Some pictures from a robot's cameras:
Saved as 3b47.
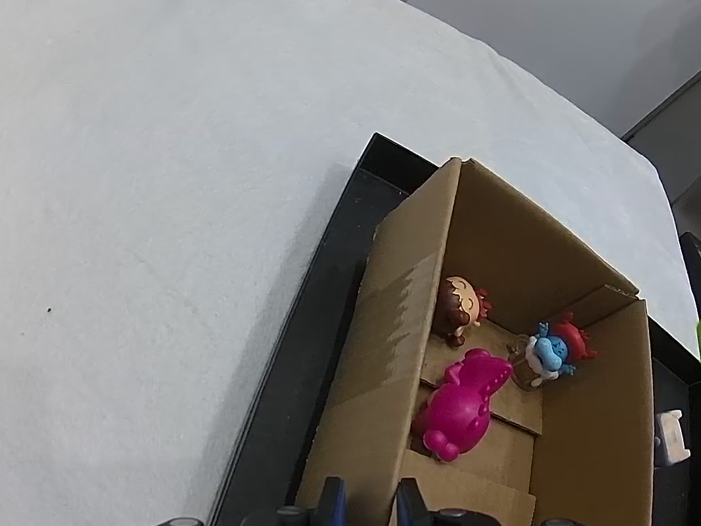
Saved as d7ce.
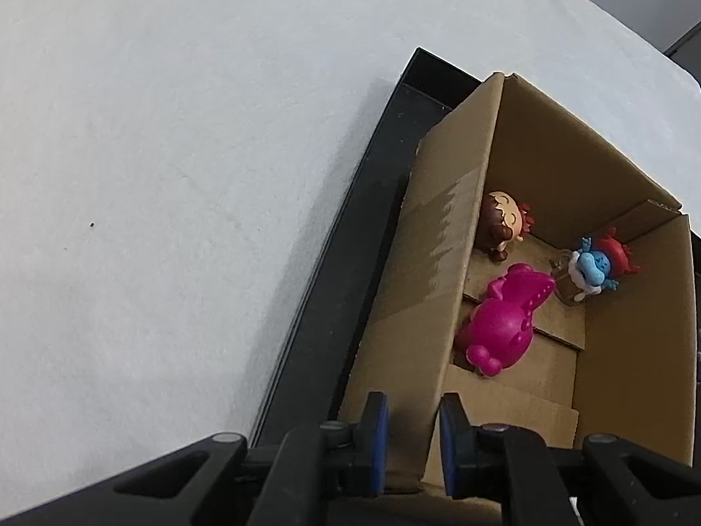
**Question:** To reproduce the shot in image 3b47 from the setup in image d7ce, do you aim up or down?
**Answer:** up

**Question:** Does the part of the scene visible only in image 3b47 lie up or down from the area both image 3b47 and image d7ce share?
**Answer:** up

